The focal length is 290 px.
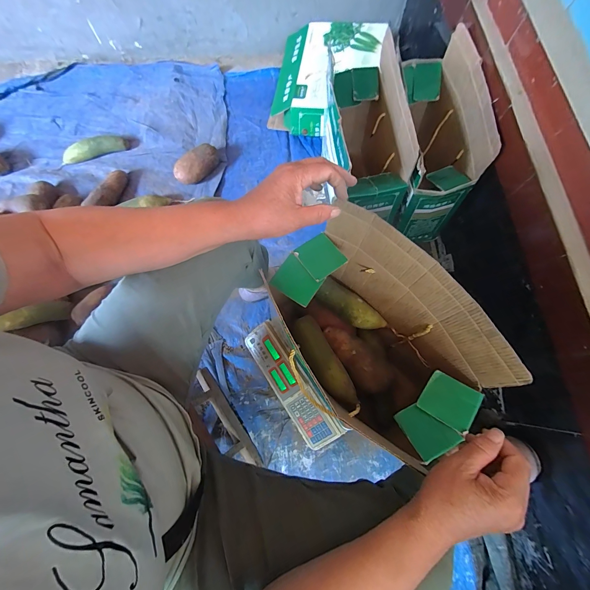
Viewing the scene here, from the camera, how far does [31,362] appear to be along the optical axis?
9.16 inches

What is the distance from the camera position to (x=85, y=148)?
87.7 cm

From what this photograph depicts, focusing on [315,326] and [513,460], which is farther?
[315,326]

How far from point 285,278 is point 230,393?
41.6cm

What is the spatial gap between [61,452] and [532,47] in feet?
2.78

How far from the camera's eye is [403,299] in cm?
49.5

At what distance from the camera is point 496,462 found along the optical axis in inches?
10.97

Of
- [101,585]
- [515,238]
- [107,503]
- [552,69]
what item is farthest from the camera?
[515,238]

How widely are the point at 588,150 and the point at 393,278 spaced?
0.32 metres

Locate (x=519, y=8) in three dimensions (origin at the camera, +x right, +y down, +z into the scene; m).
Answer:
(0.403, -0.514, 0.519)

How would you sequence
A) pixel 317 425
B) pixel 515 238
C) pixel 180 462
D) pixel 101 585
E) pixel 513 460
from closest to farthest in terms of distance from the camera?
pixel 101 585 < pixel 513 460 < pixel 180 462 < pixel 515 238 < pixel 317 425

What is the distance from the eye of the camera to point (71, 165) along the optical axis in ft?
2.96

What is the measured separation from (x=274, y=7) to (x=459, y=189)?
891 mm

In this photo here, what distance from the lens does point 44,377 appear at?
23.4 centimetres

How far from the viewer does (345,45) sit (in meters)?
0.91

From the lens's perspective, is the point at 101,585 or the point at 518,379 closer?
the point at 101,585

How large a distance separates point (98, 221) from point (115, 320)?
13.8 centimetres

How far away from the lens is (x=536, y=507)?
58.3 centimetres

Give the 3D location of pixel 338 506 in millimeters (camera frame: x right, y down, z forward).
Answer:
(54, 262, 358)

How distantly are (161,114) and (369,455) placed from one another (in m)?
1.21

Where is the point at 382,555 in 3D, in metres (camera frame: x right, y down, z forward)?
(0.079, 0.235, 0.261)

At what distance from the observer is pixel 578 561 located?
47.4 cm

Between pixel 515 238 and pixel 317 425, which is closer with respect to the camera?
pixel 515 238
